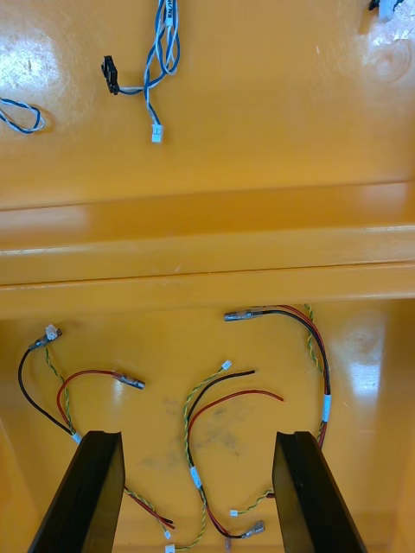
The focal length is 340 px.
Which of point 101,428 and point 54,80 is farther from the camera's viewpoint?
point 101,428

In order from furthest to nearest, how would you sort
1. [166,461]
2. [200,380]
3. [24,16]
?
[166,461], [200,380], [24,16]

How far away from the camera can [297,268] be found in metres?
0.129

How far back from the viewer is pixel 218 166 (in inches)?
6.91

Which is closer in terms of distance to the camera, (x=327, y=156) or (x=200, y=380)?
(x=327, y=156)

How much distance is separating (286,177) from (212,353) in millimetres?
115

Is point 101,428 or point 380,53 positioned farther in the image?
point 101,428

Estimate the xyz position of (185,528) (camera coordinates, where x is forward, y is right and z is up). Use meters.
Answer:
(0.287, -0.012, -0.215)

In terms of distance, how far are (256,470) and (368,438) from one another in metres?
0.086

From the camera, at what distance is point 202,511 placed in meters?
0.278

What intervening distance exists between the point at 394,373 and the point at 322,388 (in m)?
0.047

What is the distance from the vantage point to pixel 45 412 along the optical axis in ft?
0.787

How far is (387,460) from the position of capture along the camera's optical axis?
252 mm

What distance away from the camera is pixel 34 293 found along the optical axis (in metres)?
0.136

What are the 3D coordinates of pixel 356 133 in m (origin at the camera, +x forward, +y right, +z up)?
(0.168, 0.078, 0.071)

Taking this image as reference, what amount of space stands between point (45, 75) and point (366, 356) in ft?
0.786

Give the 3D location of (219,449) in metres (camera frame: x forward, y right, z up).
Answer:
(0.251, 0.014, -0.128)

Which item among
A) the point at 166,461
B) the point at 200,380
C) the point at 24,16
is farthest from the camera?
the point at 166,461

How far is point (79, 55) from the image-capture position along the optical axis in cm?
15.8

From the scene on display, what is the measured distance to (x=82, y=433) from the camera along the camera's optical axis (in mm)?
248

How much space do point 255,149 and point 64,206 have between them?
10.5 cm

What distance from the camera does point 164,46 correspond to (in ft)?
0.501

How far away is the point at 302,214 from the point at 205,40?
3.63 inches
